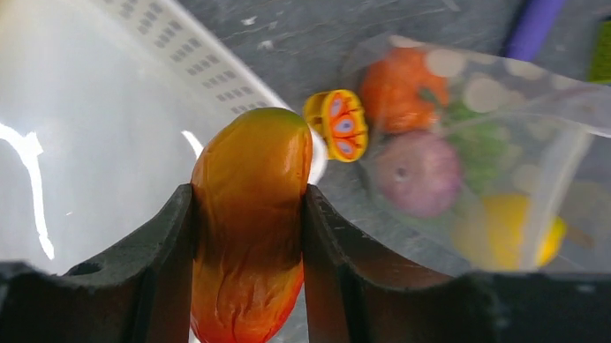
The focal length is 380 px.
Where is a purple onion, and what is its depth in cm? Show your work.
Pixel: (418, 167)
Edge pixels: (386, 146), (455, 201)
Size in the image = sqrt((455 - 386)^2 + (201 - 146)^2) = 88 px
Actual size ≈ 7.0 cm
Depth = focal length * actual size / size in the image = 380 * 7.0 / 88 = 30.2 cm
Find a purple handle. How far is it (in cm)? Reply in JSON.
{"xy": [543, 11], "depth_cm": 44.3}
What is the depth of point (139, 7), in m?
0.234
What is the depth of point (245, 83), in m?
0.239
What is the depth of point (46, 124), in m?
0.263
